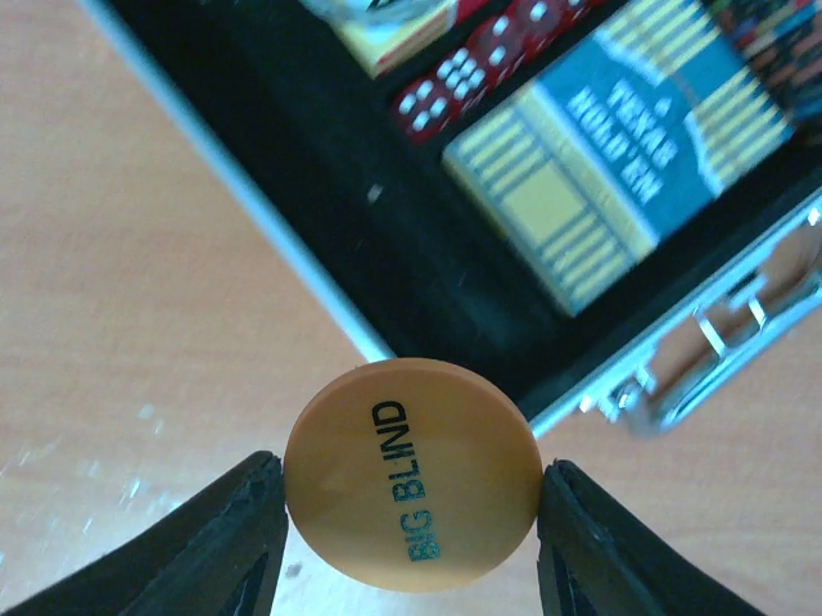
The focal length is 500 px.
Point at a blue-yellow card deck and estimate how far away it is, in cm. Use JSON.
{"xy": [600, 157], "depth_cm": 15.3}
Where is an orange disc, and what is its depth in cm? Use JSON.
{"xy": [412, 465], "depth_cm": 9.0}
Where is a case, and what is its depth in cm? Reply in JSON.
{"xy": [361, 205], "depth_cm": 17.4}
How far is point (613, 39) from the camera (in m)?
0.153
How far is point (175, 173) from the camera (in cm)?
17.7
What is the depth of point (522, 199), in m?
0.153
